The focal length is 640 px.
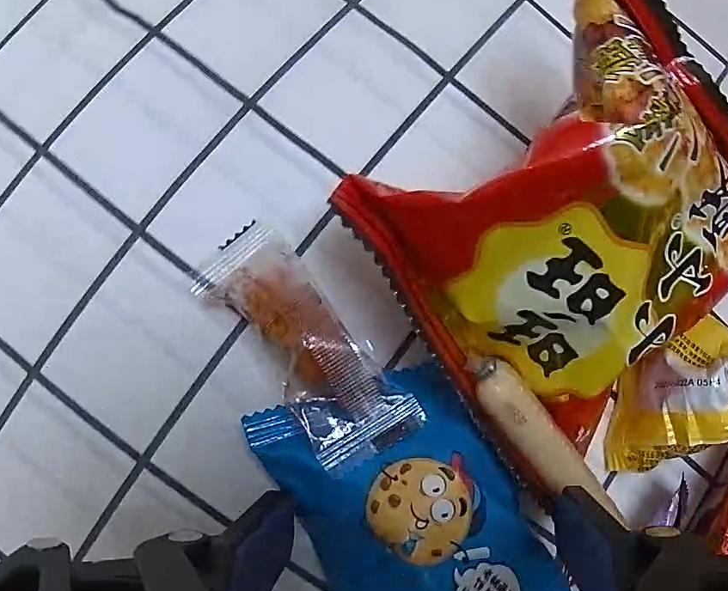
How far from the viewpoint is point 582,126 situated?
0.13 meters

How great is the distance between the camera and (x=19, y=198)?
16.0 centimetres

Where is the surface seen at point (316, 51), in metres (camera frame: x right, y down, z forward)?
(-0.015, -0.073, 0.183)

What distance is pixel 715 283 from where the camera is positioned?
0.14 metres

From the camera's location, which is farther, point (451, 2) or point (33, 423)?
point (451, 2)

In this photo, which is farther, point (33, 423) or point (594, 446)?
point (594, 446)

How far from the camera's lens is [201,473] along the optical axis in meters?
0.16

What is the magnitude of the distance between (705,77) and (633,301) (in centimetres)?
6.2

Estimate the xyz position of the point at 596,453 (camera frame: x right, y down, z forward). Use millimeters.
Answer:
(70, 47, 182)

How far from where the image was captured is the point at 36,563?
0.274 feet

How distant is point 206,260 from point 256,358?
1.15 inches

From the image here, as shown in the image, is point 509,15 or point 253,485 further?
point 509,15

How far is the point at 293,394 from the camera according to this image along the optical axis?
161mm

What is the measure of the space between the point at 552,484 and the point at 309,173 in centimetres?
10.6

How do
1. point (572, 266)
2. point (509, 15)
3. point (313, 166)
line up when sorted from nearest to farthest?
point (572, 266) → point (313, 166) → point (509, 15)

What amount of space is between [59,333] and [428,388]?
9.9 cm

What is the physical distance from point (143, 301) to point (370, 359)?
0.06m

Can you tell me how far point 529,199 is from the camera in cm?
13.0

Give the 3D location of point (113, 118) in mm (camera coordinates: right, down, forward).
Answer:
(-71, -51, 168)

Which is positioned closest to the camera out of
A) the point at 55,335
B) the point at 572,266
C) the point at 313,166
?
the point at 572,266

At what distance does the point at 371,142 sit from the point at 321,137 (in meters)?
0.01

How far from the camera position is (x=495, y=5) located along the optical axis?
7.79 inches

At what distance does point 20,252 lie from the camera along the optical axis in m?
0.16
